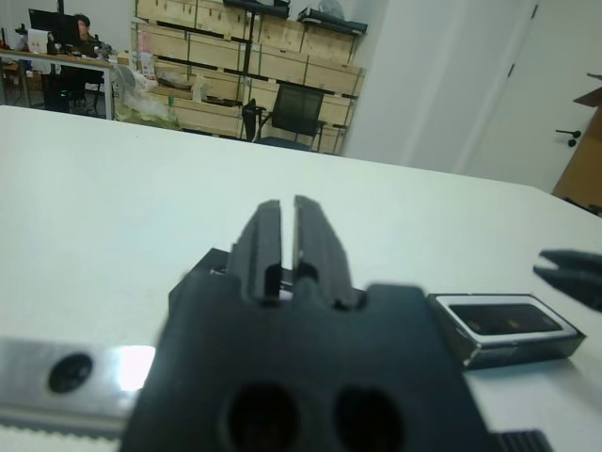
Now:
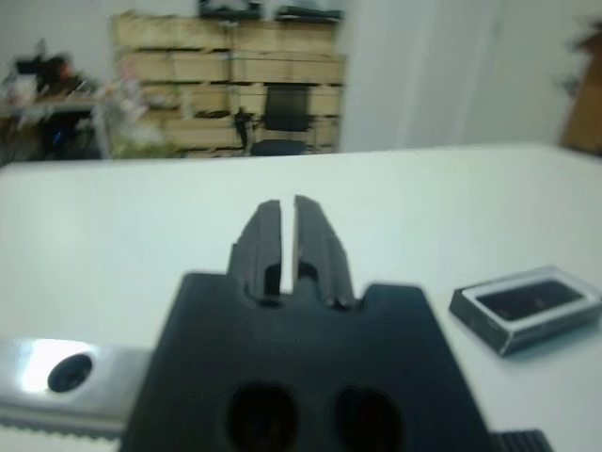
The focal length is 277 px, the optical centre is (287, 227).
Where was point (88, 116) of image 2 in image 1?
[96, 81]
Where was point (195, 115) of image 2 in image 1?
[204, 99]
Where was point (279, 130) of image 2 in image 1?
[286, 130]
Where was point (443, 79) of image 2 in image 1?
[452, 109]
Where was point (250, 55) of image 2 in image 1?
[268, 50]
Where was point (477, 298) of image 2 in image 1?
[450, 305]
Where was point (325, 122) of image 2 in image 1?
[332, 131]
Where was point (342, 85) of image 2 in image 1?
[354, 97]
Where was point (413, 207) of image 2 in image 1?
[401, 216]
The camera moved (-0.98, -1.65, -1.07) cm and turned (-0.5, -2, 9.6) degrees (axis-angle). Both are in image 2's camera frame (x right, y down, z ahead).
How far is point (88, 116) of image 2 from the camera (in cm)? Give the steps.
Match in image 1: (96, 81)
Lens distortion: small
Corrected for the turn = (96, 81) rotated by (0.5, 2, -9.6) degrees = (88, 114)
Shift in y = 114 - 116 = -2 px, too small to triangulate
Depth ~ 249.9 cm
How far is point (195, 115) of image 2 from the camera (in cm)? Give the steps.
Match in image 1: (204, 99)
Lens distortion: small
Corrected for the turn = (204, 99) rotated by (0.5, 2, -9.6) degrees = (194, 112)
Shift in y = 112 - 115 = -3 px, too small to triangulate
Depth ~ 256.3 cm
